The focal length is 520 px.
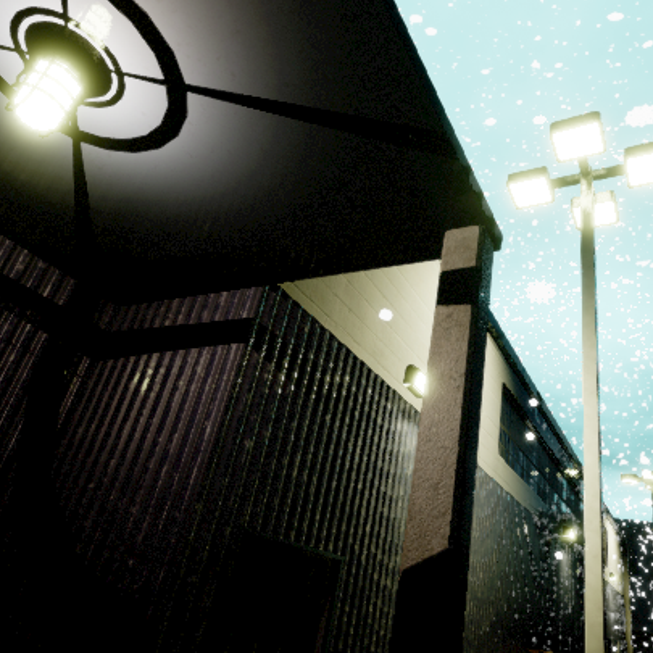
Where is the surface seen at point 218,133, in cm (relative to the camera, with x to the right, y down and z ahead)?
(-61, -109, 289)

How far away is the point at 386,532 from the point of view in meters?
5.87

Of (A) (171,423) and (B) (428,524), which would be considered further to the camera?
(A) (171,423)

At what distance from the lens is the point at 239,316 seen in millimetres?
4361

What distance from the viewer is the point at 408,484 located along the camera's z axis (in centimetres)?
644

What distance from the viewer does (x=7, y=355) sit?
455 centimetres

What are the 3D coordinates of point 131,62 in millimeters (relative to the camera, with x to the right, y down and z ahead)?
(-980, -1331, 2576)

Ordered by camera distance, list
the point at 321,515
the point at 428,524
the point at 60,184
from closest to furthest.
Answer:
the point at 428,524 < the point at 60,184 < the point at 321,515

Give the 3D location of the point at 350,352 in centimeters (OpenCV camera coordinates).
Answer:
(26, 27, 551)

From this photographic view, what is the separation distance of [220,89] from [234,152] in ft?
1.42

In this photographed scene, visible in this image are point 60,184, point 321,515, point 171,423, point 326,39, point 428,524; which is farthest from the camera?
point 321,515

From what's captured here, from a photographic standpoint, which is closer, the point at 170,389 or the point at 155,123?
the point at 155,123

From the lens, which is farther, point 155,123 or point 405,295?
point 405,295

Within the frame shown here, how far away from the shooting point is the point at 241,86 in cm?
257

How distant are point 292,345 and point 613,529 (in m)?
25.0

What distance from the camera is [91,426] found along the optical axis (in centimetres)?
473

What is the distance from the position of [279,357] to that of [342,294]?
1.27m

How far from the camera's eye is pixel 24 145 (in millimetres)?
3366

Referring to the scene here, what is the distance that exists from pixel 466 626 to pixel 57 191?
784 cm

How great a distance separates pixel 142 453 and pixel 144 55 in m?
2.93

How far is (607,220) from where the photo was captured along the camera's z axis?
915 centimetres

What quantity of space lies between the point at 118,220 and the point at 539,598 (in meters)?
11.9

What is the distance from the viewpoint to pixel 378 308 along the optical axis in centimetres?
611
